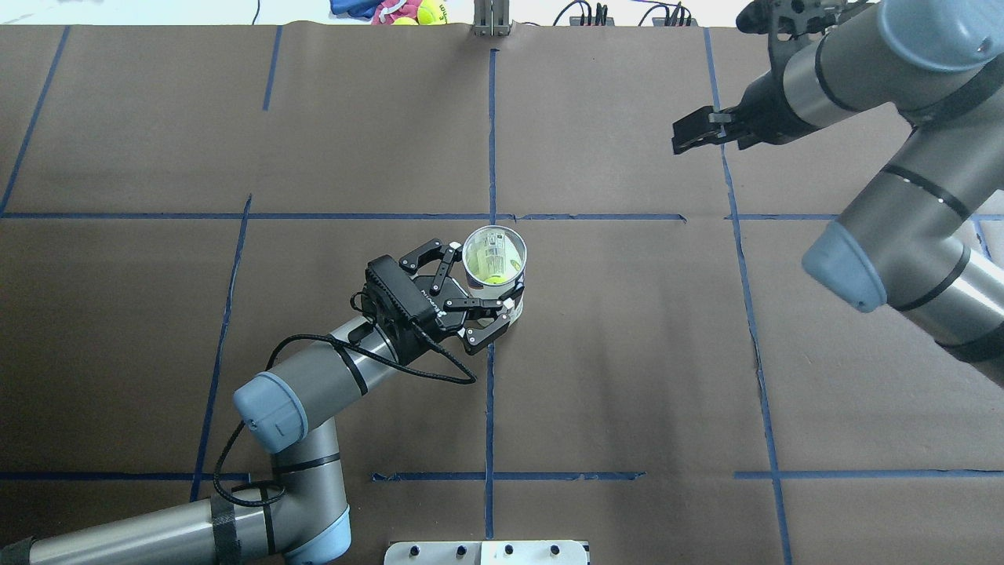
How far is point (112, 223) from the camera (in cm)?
89.0
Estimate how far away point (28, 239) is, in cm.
86.7
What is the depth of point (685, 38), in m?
1.031
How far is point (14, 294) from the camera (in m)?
0.837
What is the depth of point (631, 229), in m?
0.893
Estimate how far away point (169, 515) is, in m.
0.554
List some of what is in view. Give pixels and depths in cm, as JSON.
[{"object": "clear plastic tennis ball can", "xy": [494, 252], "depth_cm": 71.4}, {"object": "tennis balls beside cloth", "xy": [429, 12], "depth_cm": 111.5}, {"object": "aluminium frame post", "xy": [491, 17], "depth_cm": 99.1}, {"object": "pink cloth", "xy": [387, 12], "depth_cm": 115.6}, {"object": "blue cloth", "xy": [364, 10], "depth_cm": 117.6}]
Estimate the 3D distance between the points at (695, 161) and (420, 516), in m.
0.711
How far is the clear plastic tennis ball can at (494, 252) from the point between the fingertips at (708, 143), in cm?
30.2
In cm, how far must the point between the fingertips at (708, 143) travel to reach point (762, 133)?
13.5
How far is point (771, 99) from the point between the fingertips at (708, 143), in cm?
16.5
